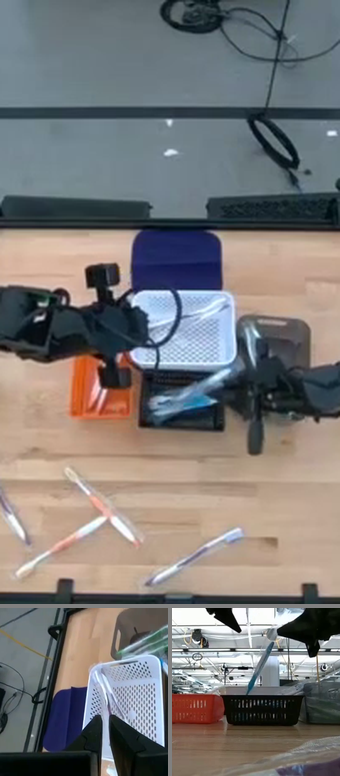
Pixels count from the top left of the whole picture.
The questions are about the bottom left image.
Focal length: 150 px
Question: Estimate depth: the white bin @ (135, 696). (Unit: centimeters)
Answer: 34.9

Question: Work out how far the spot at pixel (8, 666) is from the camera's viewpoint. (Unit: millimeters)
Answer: 2610

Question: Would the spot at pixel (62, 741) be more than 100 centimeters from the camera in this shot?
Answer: no

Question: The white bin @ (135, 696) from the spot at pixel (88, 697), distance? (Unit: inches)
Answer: 4.4

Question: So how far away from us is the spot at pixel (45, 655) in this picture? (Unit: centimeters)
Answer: 212.6

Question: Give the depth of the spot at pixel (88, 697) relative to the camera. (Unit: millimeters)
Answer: 326

